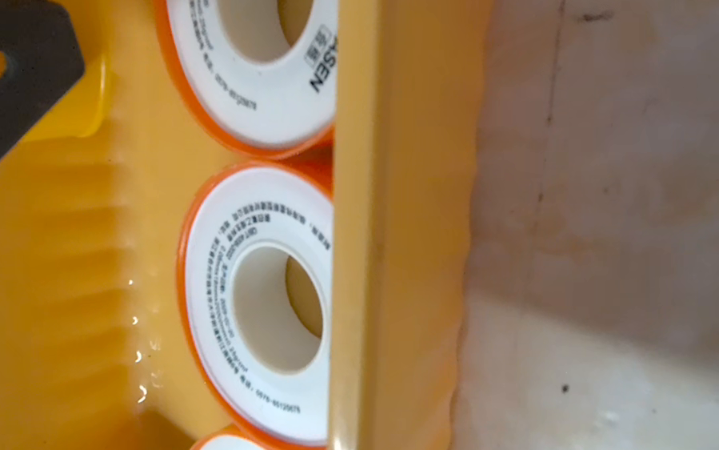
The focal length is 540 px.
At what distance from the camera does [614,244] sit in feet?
0.366

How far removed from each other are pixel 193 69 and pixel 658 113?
0.111 m

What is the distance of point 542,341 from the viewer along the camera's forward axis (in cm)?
12.3

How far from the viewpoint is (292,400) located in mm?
142

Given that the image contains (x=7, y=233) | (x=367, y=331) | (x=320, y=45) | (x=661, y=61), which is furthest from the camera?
(x=7, y=233)

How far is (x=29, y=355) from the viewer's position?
0.627 feet

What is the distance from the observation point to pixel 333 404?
0.081 metres

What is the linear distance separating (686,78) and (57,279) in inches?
7.87

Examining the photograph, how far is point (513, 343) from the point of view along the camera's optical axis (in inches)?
5.02

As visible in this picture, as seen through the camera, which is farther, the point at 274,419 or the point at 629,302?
the point at 274,419

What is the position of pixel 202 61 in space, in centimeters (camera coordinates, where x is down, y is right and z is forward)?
(-4.0, -4.1, 14.3)

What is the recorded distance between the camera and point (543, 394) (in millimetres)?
125

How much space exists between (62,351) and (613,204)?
0.192 metres

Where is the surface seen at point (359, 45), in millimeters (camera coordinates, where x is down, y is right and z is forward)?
(-22, 0, 74)

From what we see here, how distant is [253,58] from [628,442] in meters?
0.121

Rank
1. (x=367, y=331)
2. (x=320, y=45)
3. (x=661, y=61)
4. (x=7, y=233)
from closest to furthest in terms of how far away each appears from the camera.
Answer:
(x=367, y=331), (x=661, y=61), (x=320, y=45), (x=7, y=233)

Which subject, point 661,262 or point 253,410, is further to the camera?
point 253,410

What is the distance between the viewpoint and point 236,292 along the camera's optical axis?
151mm

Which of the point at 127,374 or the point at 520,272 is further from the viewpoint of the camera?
the point at 127,374

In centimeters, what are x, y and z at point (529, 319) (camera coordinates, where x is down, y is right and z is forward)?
(2.1, 3.9, 12.4)

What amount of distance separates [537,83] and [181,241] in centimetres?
10.4

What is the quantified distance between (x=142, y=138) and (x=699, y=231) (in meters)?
0.173

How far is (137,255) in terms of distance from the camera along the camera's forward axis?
0.207 metres
